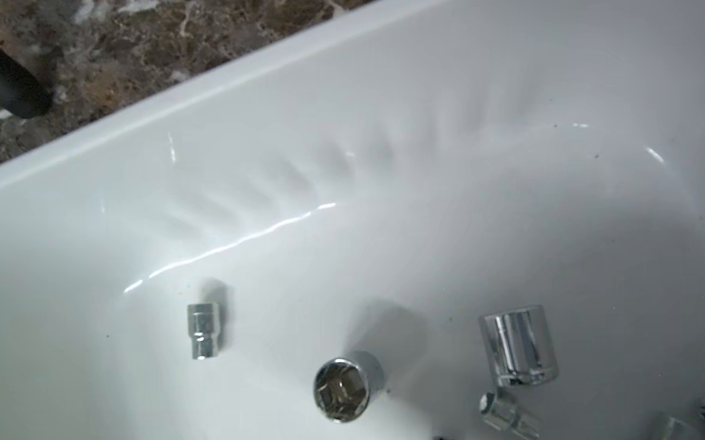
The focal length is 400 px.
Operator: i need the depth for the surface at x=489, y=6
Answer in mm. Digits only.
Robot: 92
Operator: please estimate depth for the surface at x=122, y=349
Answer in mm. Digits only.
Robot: 150
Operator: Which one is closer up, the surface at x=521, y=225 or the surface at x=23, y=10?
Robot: surface at x=521, y=225
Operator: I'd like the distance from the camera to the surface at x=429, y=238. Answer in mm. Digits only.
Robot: 135
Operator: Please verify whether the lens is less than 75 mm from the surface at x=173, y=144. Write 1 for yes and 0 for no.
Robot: 0
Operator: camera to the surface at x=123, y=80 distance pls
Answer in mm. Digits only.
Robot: 190
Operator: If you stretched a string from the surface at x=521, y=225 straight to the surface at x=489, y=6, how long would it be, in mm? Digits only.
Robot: 64
